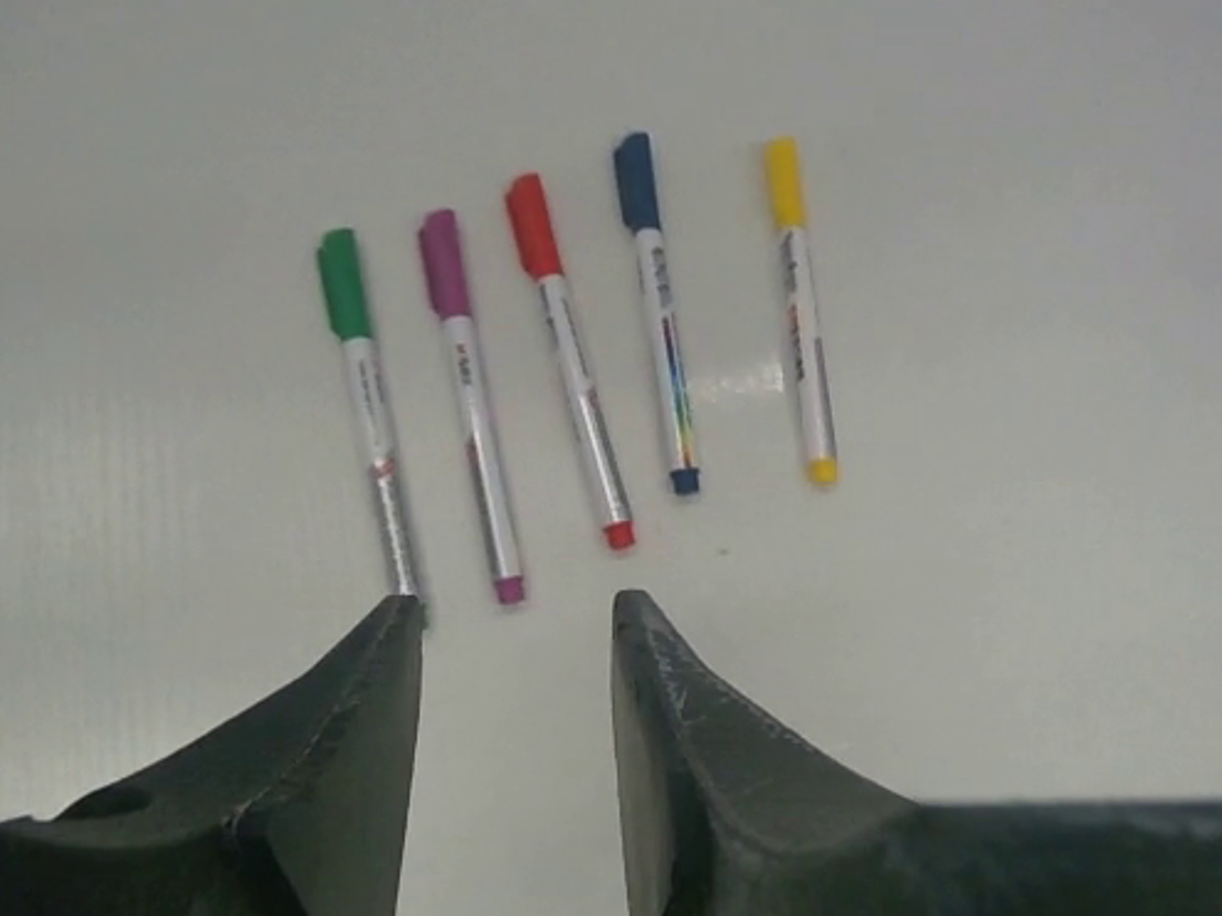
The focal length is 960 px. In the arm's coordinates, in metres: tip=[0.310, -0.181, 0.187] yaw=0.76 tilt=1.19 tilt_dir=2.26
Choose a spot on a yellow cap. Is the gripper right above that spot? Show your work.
Yellow cap: pixel (786, 183)
Spot straight below the gripper: (450, 707)
Gap right in the picture ≈ 0.122 m
Gap up in the picture ≈ 0.200 m
Picture right, in the arm's axes = (cos(yaw), sin(yaw)) = (cos(0.76), sin(0.76)) = (0.725, 0.689)
Picture up, in the arm's axes = (-sin(yaw), cos(yaw)) = (-0.689, 0.725)
Move = gap right * picture right + gap up * picture up = 0.122 * (0.725, 0.689) + 0.200 * (-0.689, 0.725) = (-0.049, 0.229) m
Goal = tip + move = (0.310, -0.181) + (-0.049, 0.229) = (0.261, 0.048) m
Length of the move = sqrt((-0.049)^2 + 0.229^2) = 0.234 m
Lined up (within 0.02 m)? 0.234 >= 0.02, so no
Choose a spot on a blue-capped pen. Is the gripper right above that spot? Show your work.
Blue-capped pen: pixel (633, 159)
Spot straight below the gripper: (450, 707)
Gap right in the picture ≈ 0.060 m
Gap up in the picture ≈ 0.200 m
Picture right, in the arm's axes = (cos(yaw), sin(yaw)) = (cos(0.76), sin(0.76)) = (0.725, 0.689)
Picture up, in the arm's axes = (-sin(yaw), cos(yaw)) = (-0.689, 0.725)
Move = gap right * picture right + gap up * picture up = 0.060 * (0.725, 0.689) + 0.200 * (-0.689, 0.725) = (-0.094, 0.186) m
Goal = tip + move = (0.310, -0.181) + (-0.094, 0.186) = (0.216, 0.005) m
Length of the move = sqrt((-0.094)^2 + 0.186^2) = 0.208 m
Lined up (within 0.02 m)? 0.208 >= 0.02, so no
